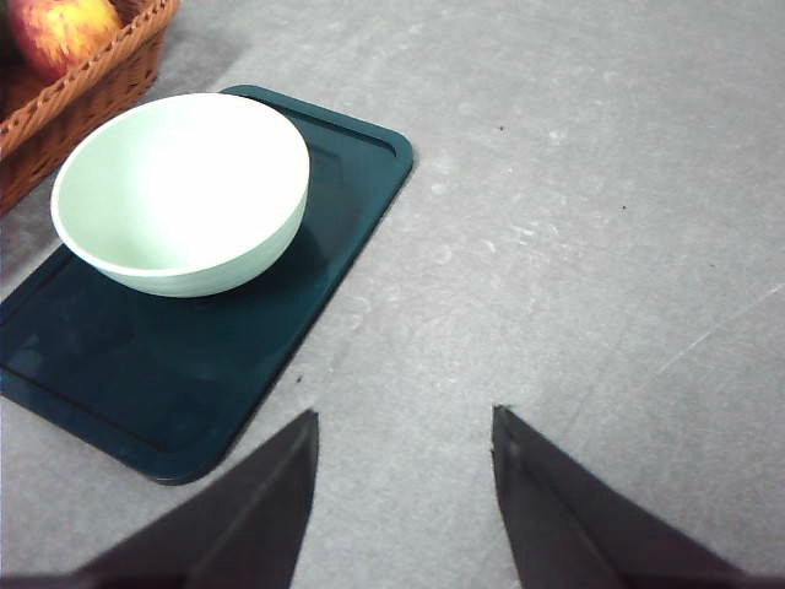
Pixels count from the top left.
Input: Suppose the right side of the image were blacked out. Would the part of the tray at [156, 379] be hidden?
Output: No
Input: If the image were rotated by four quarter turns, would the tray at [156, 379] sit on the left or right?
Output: Left
